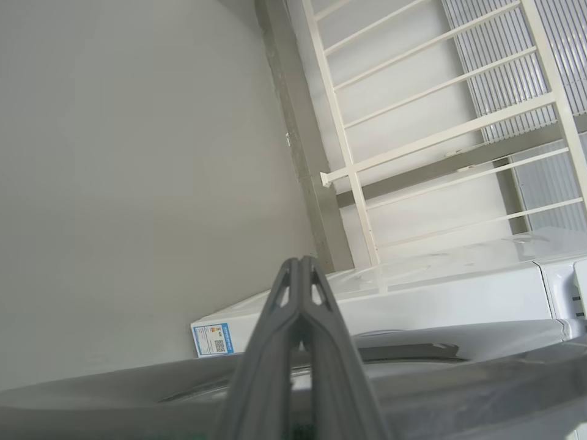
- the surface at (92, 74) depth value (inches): 23
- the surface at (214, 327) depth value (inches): 25
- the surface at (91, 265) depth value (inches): 21
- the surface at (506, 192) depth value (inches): 42
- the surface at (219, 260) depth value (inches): 31
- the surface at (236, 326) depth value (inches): 24
